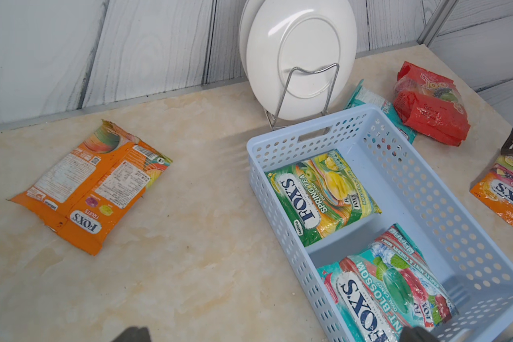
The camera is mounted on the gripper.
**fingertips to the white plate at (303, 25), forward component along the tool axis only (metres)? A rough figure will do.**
~0.37 metres.

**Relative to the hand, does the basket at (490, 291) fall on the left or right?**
Right.

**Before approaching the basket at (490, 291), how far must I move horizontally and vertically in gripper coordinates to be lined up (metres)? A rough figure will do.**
Right: 0.31 metres, then down: 0.21 metres.

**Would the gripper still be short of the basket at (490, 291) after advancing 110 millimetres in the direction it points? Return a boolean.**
True

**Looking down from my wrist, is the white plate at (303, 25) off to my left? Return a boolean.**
False

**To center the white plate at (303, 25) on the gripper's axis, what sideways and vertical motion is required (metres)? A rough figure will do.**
Right: 0.05 metres, then up: 0.10 metres.

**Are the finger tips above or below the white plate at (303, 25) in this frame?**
Below.

